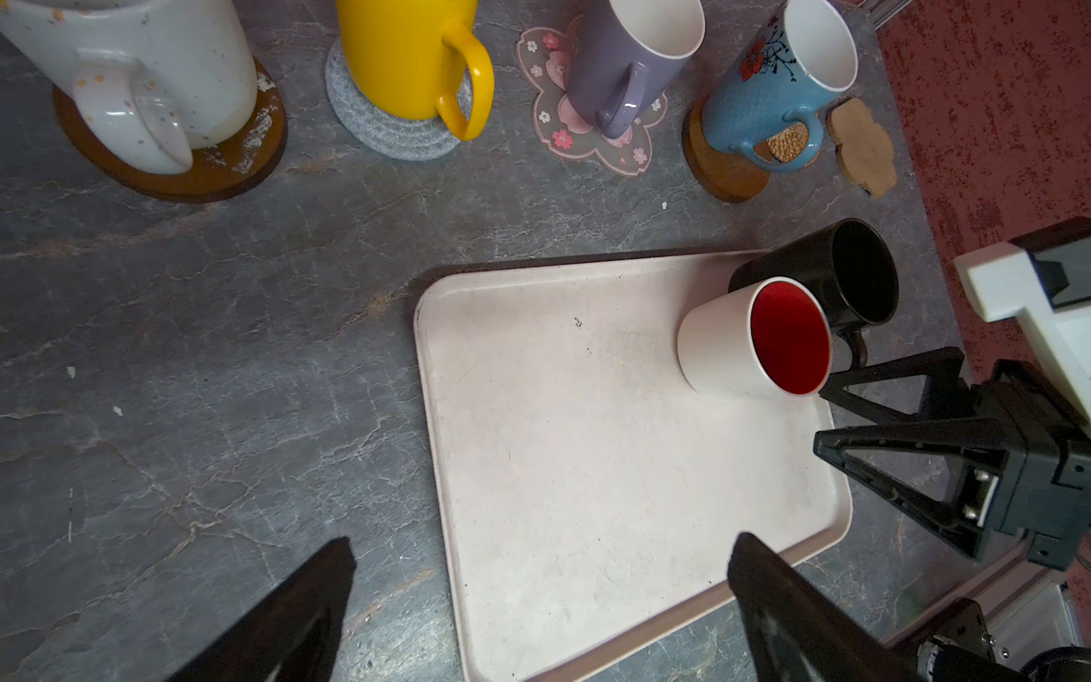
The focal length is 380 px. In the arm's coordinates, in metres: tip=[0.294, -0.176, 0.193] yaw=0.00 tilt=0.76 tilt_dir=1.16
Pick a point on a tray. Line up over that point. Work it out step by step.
Tray: pixel (590, 473)
Where the gripper would land: (448, 474)
Offset right in the image ≈ 0.107 m
Offset up in the image ≈ -0.003 m
Image right, in the arm's axes = (cos(yaw), sin(yaw)) = (cos(0.00), sin(0.00)) = (1.000, 0.000)
Image up, in the arm's axes = (-sin(yaw), cos(yaw)) = (0.000, 1.000)
Move = offset right · image right + offset up · image up = 0.107 · (1.000, 0.000) + (-0.003) · (0.000, 1.000) = (0.107, -0.003) m
Target = tip + move = (0.294, -0.176) + (0.107, -0.003) = (0.401, -0.179) m
Distance to move = √(0.107² + (-0.003)²) = 0.107 m
Lined up before moving (within 0.02 m)? 0.107 ≥ 0.02, so no
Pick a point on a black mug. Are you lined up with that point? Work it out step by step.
Black mug: pixel (785, 265)
Where the gripper would land: (448, 474)
Offset right in the image ≈ 0.262 m
Offset up in the image ≈ 0.153 m
Image right, in the arm's axes = (cos(yaw), sin(yaw)) = (cos(0.00), sin(0.00)) = (1.000, 0.000)
Image up, in the arm's axes = (-sin(yaw), cos(yaw)) = (0.000, 1.000)
Move = offset right · image right + offset up · image up = 0.262 · (1.000, 0.000) + 0.153 · (0.000, 1.000) = (0.262, 0.153) m
Target = tip + move = (0.294, -0.176) + (0.262, 0.153) = (0.556, -0.023) m
Distance to move = √(0.262² + 0.153²) = 0.303 m
Lined up (within 0.02 m)? 0.303 ≥ 0.02, so no
